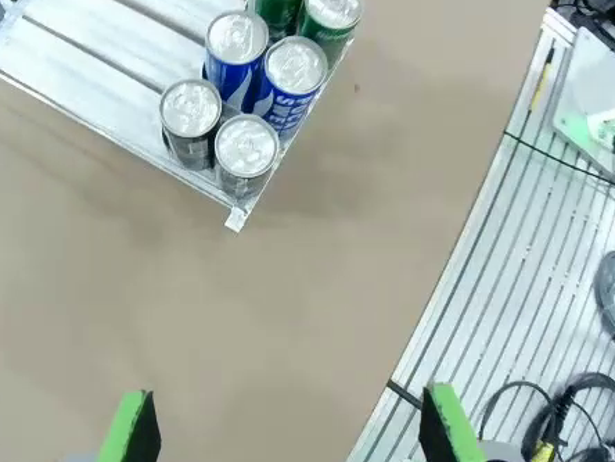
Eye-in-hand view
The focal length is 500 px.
Operator: How far from the camera would you say the spot at pixel (153, 126) is? Use centimetres. No need to be exact.
Robot: 50 cm.
Operator: checking depth order, the spot at pixel (272, 99) or the spot at pixel (506, 200) nearer the camera?
Robot: The spot at pixel (272, 99).
Operator: closer to camera: the spot at pixel (132, 260) or the spot at pixel (492, 322)?
Robot: The spot at pixel (132, 260).
Operator: What depth does the camera see the spot at pixel (78, 11) at? Use centimetres. No need to be exact.
Robot: 50 cm.
Operator: the depth at the spot at pixel (126, 353)? Use centimetres. No need to be exact.
Robot: 48 cm.
Operator: I want to know how far the spot at pixel (132, 260) is from the spot at pixel (126, 353). Use centimetres. No need to be exact.
Robot: 10 cm.
